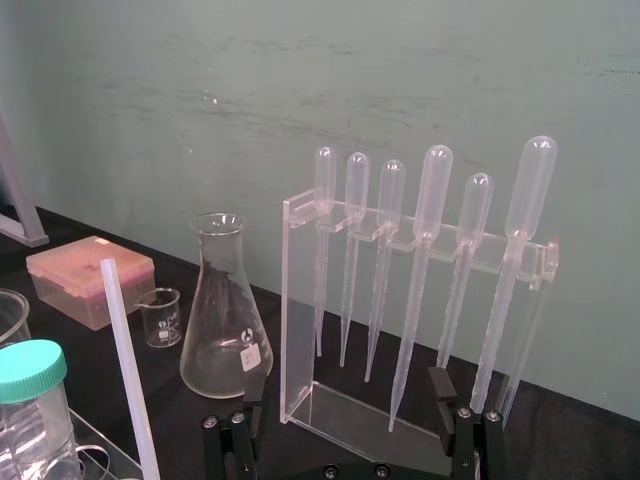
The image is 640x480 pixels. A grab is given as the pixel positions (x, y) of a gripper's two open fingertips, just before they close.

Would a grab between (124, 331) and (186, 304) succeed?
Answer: Yes

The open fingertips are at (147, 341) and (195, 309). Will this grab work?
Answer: Yes

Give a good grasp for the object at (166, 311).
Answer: [[129, 328], [192, 315]]

